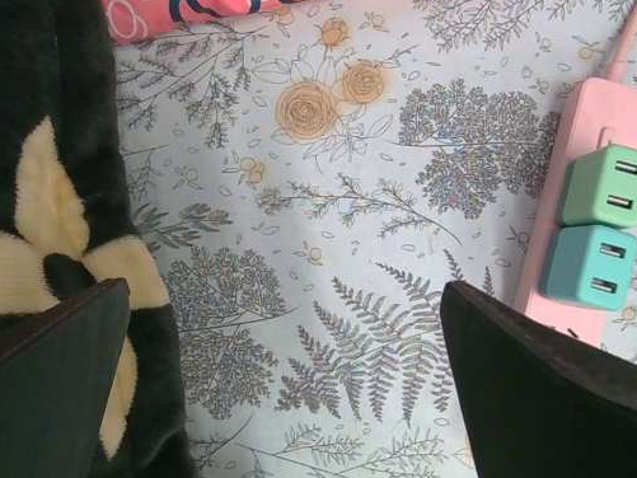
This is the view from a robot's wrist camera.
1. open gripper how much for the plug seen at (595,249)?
Just about 41mm.
